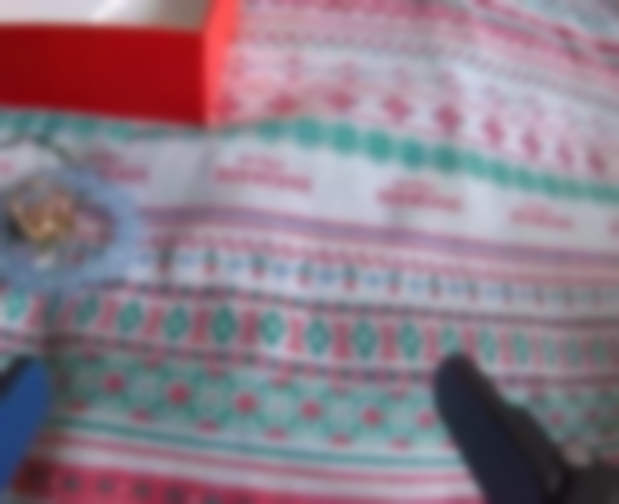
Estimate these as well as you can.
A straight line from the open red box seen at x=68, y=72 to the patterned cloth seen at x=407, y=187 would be 167 millimetres long.
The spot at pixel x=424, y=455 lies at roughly 152 millimetres from the camera.
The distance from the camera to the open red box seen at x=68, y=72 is 176 millimetres.
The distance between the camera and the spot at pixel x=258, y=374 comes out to 152 millimetres.
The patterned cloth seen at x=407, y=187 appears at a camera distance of 207 millimetres.
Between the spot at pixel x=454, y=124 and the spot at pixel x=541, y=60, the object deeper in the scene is the spot at pixel x=541, y=60.
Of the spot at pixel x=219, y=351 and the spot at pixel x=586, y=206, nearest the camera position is the spot at pixel x=219, y=351.
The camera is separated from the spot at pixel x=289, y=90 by 224 millimetres.
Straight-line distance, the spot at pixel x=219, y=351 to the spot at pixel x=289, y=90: 138 millimetres.
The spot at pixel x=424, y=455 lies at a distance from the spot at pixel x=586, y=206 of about 168 millimetres.
